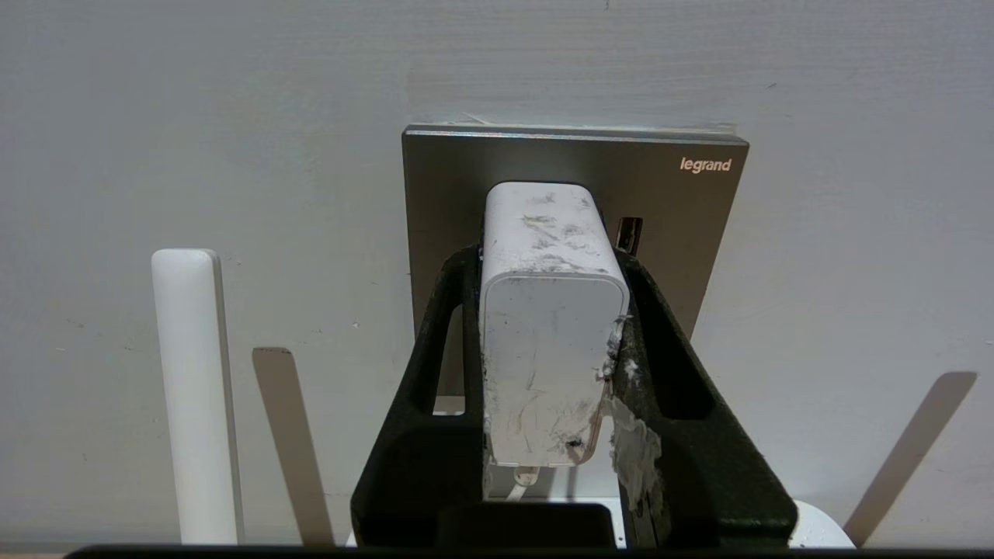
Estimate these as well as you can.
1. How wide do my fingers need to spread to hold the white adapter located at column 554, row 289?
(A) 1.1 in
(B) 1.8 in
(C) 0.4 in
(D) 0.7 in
A
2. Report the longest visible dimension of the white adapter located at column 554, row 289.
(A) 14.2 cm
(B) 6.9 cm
B
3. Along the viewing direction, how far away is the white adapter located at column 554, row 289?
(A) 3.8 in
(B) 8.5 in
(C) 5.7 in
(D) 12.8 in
A
